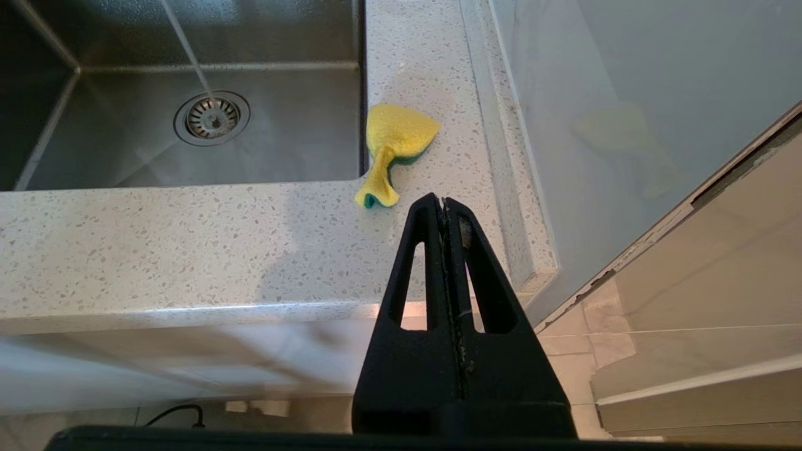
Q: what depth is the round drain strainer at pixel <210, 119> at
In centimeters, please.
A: about 61.7 cm
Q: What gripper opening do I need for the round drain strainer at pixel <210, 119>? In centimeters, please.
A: about 11.4 cm
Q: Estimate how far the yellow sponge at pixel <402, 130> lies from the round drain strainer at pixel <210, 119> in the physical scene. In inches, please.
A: about 17.6 in
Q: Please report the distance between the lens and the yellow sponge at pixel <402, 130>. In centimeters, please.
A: about 29.5 cm
